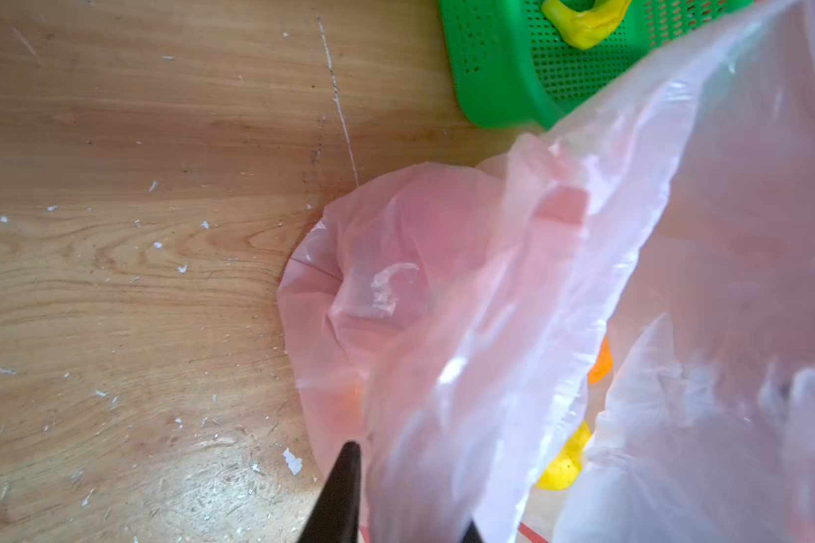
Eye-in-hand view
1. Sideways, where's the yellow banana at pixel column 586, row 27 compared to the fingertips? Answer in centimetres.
right 20.0 centimetres
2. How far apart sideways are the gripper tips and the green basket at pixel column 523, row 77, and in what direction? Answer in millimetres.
right 82 millimetres
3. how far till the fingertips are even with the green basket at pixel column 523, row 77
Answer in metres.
0.159 metres
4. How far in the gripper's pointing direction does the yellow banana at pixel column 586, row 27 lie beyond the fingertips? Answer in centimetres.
32.9 centimetres
